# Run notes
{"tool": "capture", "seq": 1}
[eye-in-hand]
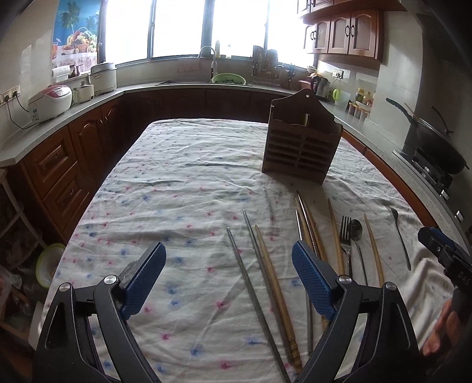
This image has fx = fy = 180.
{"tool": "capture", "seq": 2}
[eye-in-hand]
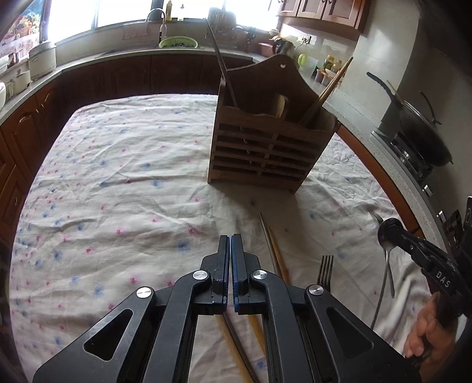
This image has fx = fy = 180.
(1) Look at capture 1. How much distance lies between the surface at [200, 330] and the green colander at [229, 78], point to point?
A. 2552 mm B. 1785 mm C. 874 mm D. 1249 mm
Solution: B. 1785 mm
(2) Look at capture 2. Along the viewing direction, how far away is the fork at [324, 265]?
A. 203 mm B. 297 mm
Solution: A. 203 mm
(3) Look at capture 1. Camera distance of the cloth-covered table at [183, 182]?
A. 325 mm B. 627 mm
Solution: A. 325 mm
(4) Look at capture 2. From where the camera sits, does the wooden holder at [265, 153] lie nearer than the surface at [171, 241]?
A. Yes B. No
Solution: B. No
